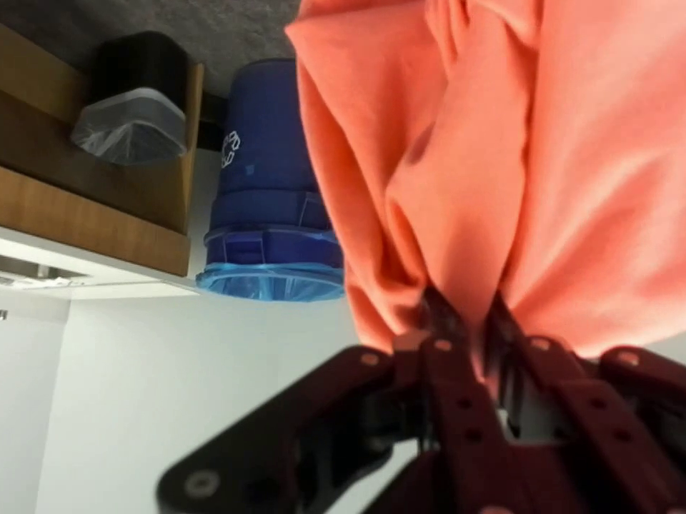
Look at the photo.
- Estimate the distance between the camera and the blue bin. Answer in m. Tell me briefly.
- The depth at the blue bin is 1.96 m.
